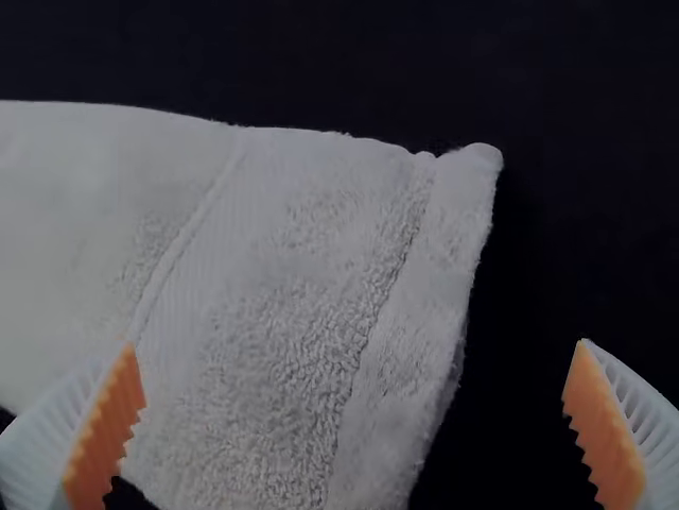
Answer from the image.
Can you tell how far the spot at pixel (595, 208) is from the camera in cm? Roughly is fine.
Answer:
The camera's distance to the spot at pixel (595, 208) comes out to 15 centimetres.
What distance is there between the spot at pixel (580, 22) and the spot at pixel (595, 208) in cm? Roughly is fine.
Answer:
The distance from the spot at pixel (580, 22) to the spot at pixel (595, 208) is 8 centimetres.
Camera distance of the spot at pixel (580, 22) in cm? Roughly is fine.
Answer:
In this image, the depth of the spot at pixel (580, 22) is roughly 18 centimetres.
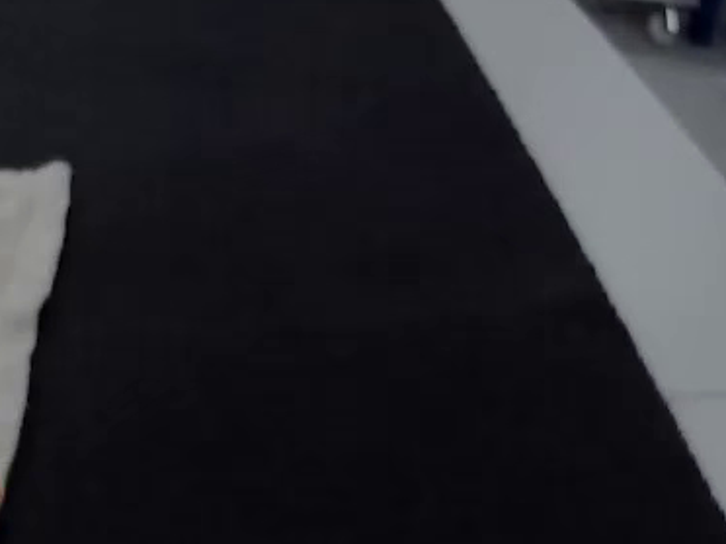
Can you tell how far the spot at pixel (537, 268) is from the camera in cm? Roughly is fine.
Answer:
The camera's distance to the spot at pixel (537, 268) comes out to 51 centimetres.
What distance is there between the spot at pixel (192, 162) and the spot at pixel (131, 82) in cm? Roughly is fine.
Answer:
The distance from the spot at pixel (192, 162) to the spot at pixel (131, 82) is 11 centimetres.
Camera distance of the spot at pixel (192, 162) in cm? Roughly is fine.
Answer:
In this image, the depth of the spot at pixel (192, 162) is roughly 56 centimetres.
